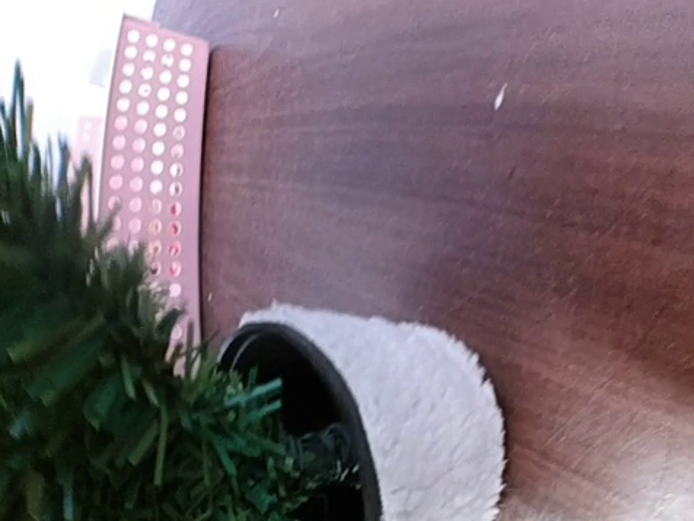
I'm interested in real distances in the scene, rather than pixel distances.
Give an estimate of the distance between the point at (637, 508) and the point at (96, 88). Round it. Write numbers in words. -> fifty-four centimetres
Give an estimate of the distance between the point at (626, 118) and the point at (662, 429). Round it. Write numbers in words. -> nine centimetres
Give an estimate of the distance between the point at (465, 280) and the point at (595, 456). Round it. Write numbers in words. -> seven centimetres
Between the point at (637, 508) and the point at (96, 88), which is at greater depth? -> the point at (96, 88)
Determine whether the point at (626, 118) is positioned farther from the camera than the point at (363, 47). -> no
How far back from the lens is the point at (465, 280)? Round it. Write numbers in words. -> seventeen centimetres
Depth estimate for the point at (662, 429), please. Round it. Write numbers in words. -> eleven centimetres
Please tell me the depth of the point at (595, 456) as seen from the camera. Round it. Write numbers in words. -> thirteen centimetres
